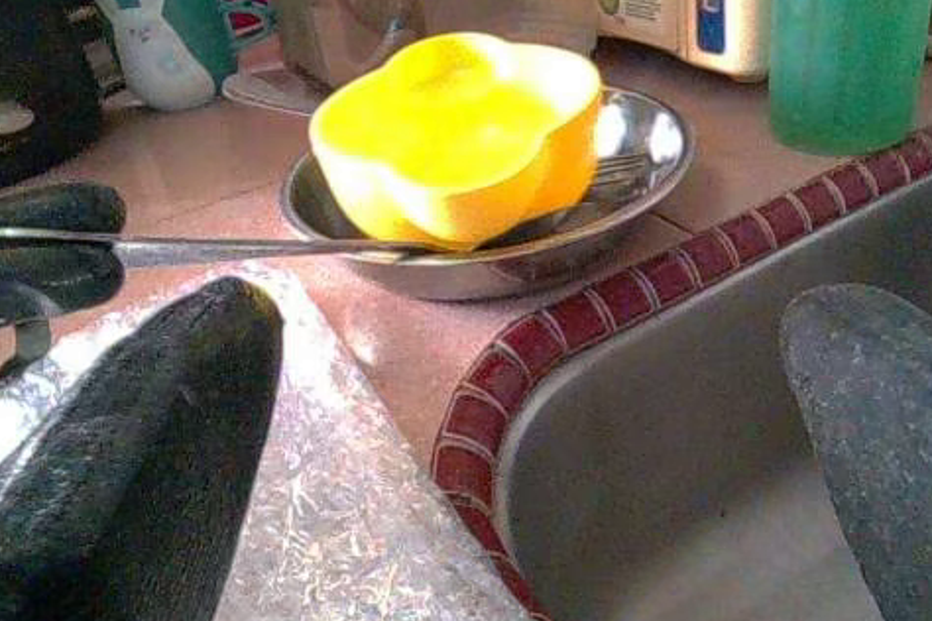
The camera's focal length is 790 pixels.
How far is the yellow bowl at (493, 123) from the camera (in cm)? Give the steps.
Physical span ≈ 10.4 cm
Edge pixels: (333, 194), (599, 77)
Span in the image = √((599 − 333)² + (194 − 77)²) = 291 px
Depth = focal length × physical span / span in the image = 790 × 10.4 / 291 = 28.2 cm
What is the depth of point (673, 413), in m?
0.298
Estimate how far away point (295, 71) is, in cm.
52.2
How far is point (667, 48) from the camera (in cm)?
39.8
